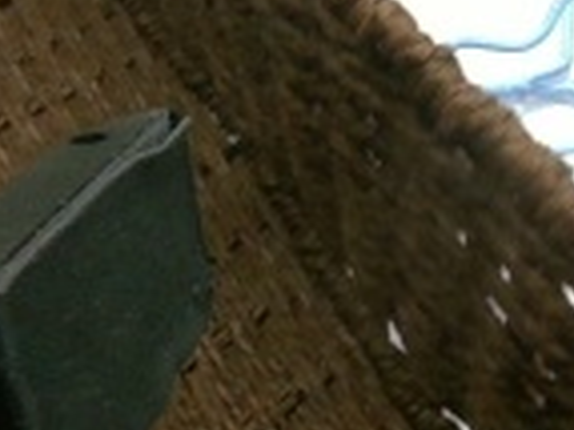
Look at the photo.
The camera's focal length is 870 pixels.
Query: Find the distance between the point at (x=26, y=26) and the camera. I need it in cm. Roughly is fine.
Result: 32 cm
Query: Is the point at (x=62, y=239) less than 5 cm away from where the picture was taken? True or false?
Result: false
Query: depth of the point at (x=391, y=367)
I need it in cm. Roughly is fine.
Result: 23 cm
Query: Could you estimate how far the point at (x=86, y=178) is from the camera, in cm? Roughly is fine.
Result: 9 cm
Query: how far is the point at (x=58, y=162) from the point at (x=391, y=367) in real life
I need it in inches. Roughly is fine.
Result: 6 in
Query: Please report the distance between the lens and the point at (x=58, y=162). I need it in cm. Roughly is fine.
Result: 9 cm
